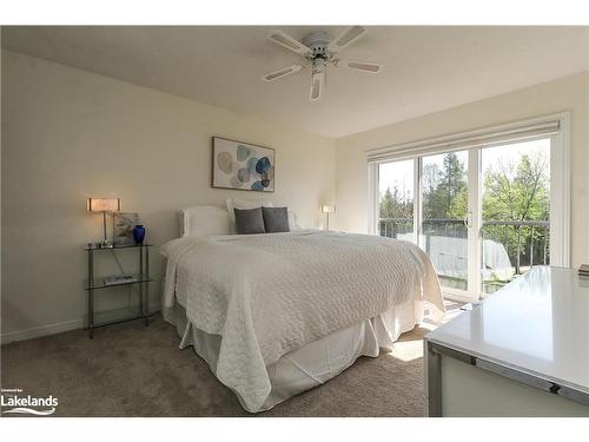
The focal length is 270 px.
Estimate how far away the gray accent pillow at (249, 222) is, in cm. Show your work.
Edge pixels: (234, 221), (263, 221)
Physical size: about 32.4 cm
Apparent size = 263 - 234 = 29 px
Distance = focal length * physical size / apparent size = 270 * 32.4 / 29 = 301.7 cm
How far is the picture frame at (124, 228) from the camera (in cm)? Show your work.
Edge pixels: (126, 212), (126, 245)
Physical size: about 32.3 cm
Apparent size = 245 - 212 = 33 px
Distance = focal length * physical size / apparent size = 270 * 32.3 / 33 = 264.3 cm
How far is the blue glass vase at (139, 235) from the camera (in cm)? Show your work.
Edge pixels: (139, 224), (139, 245)
Physical size: about 19.9 cm
Apparent size = 245 - 224 = 21 px
Distance = focal length * physical size / apparent size = 270 * 19.9 / 21 = 255.9 cm
